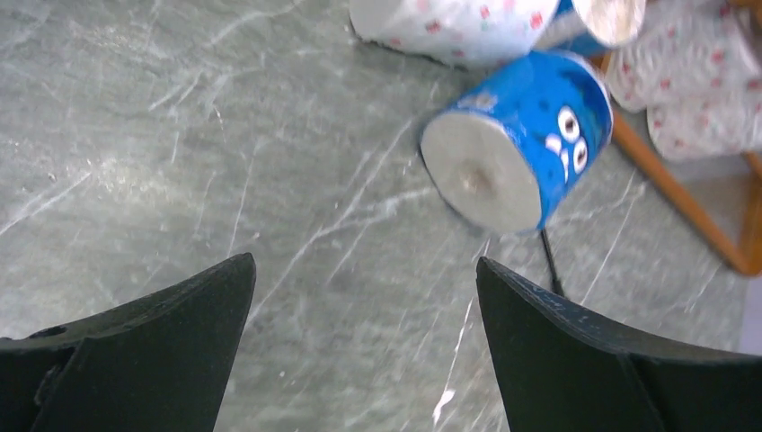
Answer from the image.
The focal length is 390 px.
required lateral move for the white roll at pixel x=469, y=33: Right
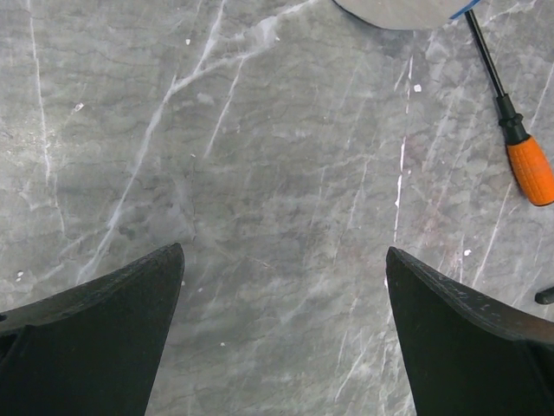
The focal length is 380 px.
required lateral move for the screwdriver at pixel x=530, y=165: Right
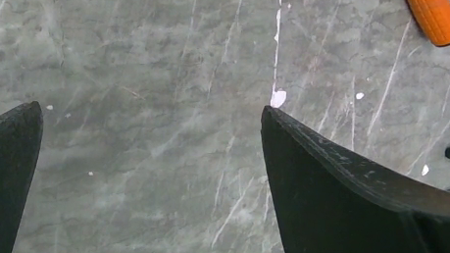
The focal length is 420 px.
required lateral move for the screwdriver: Right
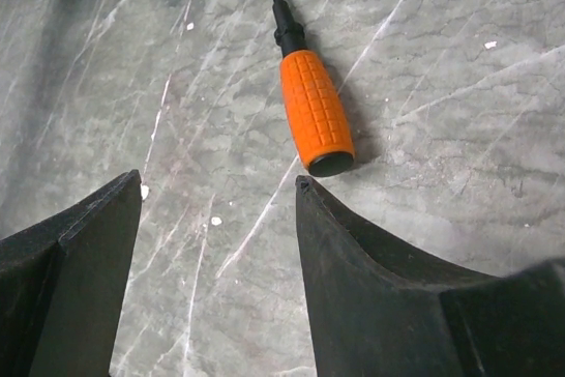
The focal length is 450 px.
required lateral move for the screwdriver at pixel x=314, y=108: Right
